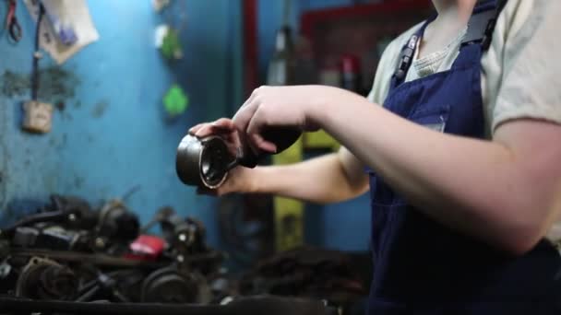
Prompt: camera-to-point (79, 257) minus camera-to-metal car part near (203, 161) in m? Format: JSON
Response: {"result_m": 0.28}

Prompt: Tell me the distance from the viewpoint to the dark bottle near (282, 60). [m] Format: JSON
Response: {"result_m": 2.80}

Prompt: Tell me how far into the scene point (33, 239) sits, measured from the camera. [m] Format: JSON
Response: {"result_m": 1.61}

